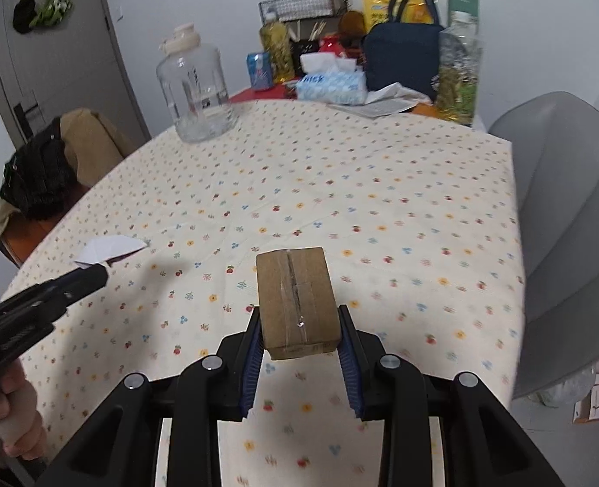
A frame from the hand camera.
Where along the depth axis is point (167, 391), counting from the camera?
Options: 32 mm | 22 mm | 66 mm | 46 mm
66 mm
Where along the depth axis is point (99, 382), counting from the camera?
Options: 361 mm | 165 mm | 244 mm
165 mm
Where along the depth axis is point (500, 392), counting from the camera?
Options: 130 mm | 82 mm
130 mm
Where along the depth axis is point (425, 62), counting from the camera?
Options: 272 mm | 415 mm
415 mm
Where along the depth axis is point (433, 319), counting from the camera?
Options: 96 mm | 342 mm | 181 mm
181 mm
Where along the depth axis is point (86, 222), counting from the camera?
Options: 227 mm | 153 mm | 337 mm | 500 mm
337 mm
